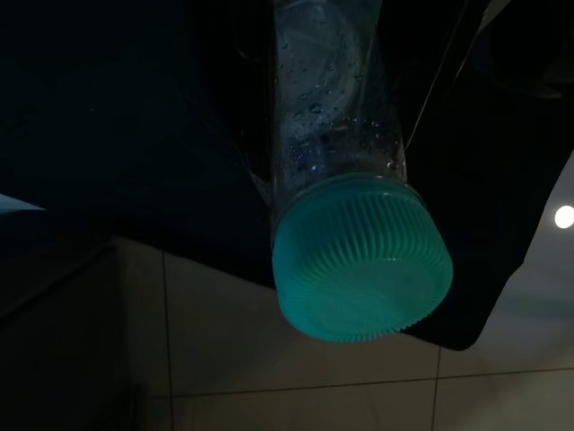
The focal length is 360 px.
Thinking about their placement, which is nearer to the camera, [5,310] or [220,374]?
[5,310]

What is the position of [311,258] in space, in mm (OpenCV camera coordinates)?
(4, 7, 69)

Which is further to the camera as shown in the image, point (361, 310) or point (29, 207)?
point (29, 207)

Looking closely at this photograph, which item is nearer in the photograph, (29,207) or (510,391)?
(29,207)

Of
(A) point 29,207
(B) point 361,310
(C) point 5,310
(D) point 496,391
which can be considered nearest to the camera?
(B) point 361,310

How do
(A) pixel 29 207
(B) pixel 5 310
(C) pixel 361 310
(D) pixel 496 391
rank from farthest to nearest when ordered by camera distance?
(D) pixel 496 391 → (A) pixel 29 207 → (B) pixel 5 310 → (C) pixel 361 310

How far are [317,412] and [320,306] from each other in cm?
91.4

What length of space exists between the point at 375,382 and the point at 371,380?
0.011 m

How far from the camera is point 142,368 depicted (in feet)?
2.644

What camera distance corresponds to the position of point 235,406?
841 millimetres

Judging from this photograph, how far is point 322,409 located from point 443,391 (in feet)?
1.005

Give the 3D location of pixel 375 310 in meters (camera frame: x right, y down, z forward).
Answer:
(0.017, 0.018, 0.073)

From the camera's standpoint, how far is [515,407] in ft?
3.040

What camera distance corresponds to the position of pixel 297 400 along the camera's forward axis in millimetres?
855

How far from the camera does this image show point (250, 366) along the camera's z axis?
2.725 feet

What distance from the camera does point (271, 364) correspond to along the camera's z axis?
835mm

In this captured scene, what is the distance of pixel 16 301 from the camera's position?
0.413 meters

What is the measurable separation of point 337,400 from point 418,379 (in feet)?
0.671

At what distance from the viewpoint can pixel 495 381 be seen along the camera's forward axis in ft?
2.968

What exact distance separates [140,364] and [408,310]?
0.868 m

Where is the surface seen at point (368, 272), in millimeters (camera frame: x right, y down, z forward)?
(14, 9, 66)

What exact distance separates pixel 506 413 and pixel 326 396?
48.0 cm

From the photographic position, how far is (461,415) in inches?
35.77
